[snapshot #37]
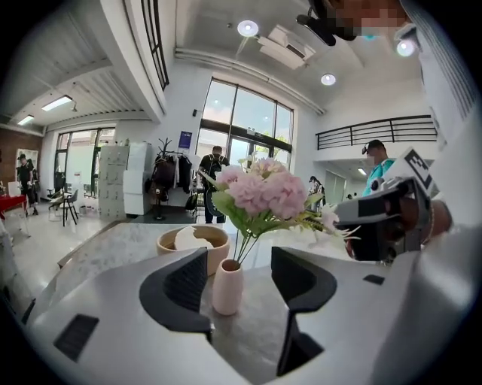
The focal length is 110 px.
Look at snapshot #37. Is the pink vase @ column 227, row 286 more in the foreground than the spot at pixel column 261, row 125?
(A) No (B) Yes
B

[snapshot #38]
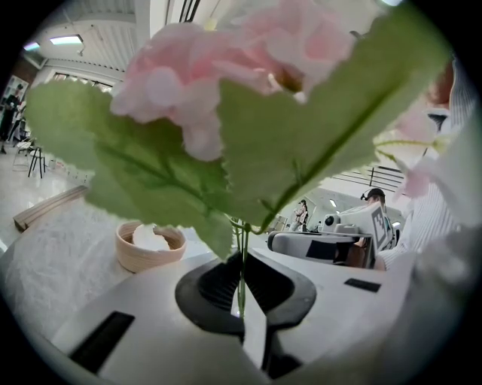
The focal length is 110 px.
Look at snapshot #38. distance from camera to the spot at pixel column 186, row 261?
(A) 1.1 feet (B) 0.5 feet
A

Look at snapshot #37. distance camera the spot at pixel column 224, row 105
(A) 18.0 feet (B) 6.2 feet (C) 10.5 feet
C

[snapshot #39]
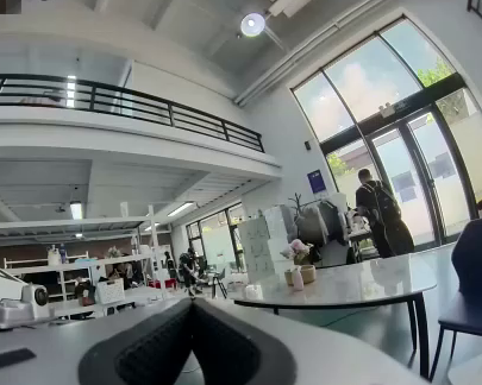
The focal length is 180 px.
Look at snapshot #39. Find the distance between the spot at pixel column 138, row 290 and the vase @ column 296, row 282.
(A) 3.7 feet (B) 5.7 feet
B

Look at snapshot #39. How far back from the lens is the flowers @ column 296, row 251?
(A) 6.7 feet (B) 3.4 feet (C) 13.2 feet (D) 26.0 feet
B

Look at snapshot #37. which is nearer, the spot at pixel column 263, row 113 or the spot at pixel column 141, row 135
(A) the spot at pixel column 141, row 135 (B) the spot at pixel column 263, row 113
A

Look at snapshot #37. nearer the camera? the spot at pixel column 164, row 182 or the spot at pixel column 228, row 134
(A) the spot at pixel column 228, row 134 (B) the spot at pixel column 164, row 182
B

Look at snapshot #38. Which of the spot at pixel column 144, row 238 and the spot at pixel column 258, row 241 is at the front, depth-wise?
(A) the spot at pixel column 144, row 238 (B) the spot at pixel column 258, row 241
A

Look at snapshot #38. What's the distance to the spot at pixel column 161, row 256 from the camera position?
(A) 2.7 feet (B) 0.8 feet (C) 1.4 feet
B

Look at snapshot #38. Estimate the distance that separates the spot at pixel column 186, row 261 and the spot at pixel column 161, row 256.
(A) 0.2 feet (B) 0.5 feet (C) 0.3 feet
B

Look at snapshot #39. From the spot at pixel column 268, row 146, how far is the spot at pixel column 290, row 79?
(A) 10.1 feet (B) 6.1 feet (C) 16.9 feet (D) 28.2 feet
B

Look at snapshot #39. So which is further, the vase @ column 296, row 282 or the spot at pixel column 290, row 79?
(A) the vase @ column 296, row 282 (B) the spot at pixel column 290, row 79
B

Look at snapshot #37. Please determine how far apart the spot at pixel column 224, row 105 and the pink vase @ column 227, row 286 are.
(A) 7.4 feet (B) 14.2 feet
B

